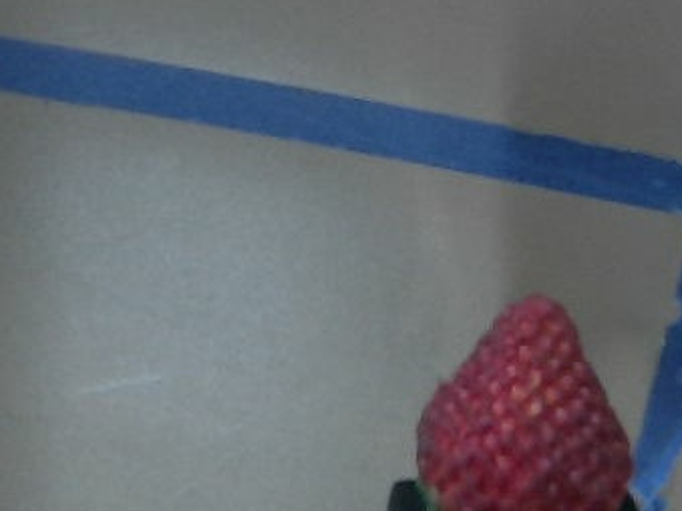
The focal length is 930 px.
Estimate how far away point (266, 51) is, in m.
0.165
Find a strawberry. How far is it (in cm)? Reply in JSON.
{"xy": [522, 441], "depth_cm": 12.9}
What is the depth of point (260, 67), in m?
0.166
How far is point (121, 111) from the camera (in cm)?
17.0
